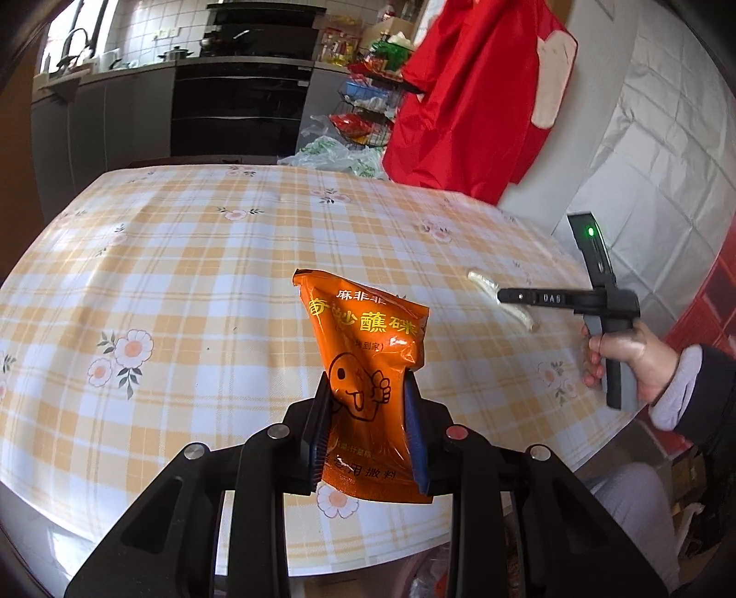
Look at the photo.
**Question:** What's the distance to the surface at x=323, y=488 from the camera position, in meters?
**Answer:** 0.152 meters

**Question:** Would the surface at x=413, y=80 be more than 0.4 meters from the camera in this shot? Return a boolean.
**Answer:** true

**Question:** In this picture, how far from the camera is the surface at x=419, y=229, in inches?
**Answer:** 17.2 inches

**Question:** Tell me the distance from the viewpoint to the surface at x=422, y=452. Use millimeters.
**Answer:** 77 millimeters

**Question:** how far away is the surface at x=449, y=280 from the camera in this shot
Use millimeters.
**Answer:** 355 millimeters

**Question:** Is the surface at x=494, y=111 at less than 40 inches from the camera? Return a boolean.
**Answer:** true

